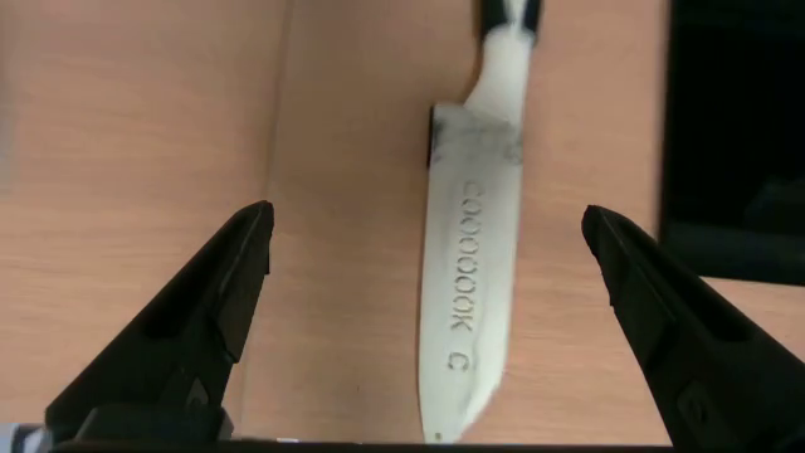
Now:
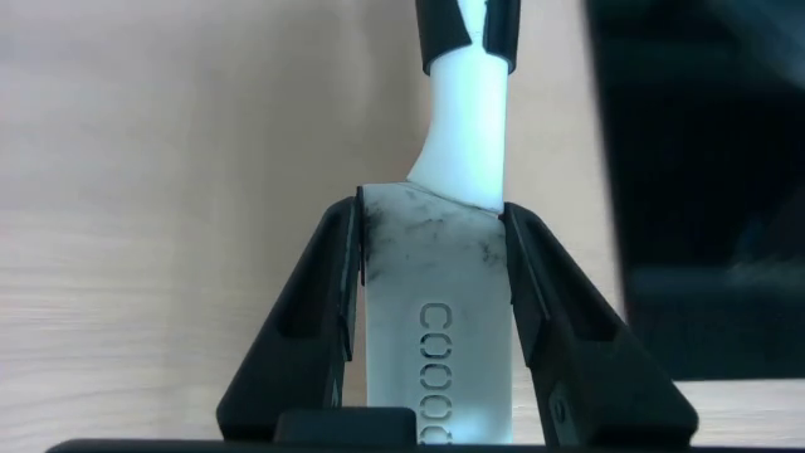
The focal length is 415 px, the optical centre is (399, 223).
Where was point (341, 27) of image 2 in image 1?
out of view
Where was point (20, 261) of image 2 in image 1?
[111, 101]
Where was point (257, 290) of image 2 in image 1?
[327, 153]
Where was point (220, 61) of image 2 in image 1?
out of view
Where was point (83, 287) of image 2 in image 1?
[169, 132]
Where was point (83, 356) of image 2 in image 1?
[171, 194]
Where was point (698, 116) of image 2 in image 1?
[769, 34]
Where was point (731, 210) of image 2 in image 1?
[777, 133]
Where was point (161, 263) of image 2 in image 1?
[240, 118]
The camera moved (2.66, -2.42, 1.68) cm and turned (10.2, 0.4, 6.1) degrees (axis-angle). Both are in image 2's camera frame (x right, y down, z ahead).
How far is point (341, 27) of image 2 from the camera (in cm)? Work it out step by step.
In image 1: out of view, so can't triangulate
Depth by eye ≈ 22.9 cm
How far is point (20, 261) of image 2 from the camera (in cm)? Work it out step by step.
In image 1: (111, 101)
Lens distortion: small
Without the rotation = (111, 101) rotated by (-10.2, -0.4, -6.1) degrees = (108, 208)
Shift in x = 108 − 20 = 88 px
Pixels from centre = 108 − 399 = -291 px
Depth = (focal length × move right − pixels from centre × move ahead) ÷ shift = (415 × 2.66 − (-291) × 1.68) ÷ 88 = (1103.9 − (-488.88)) ÷ 88 = 1592.78 ÷ 88 = 18.1 cm
